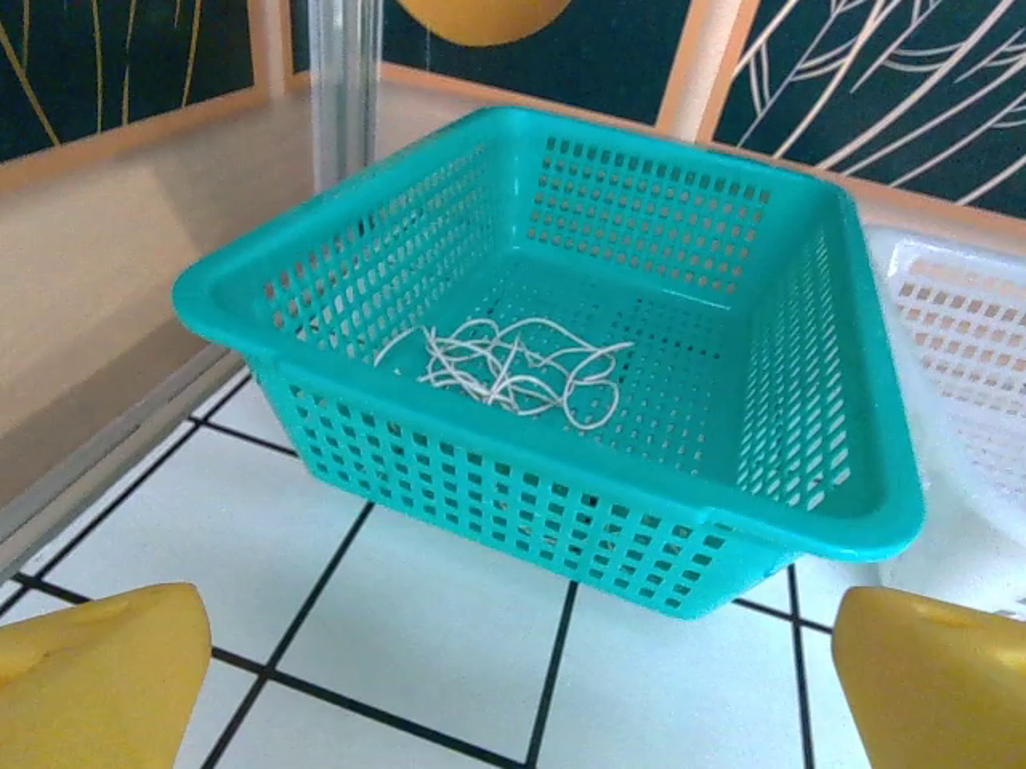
The width across the teal perforated plastic basket @ (754, 449) works out to 26 centimeters.
The nearer to the camera, of the white basket @ (956, 311) and the teal perforated plastic basket @ (754, 449), is the teal perforated plastic basket.
The estimated distance from the white basket @ (956, 311) to the teal perforated plastic basket @ (754, 449) is 19 centimeters.
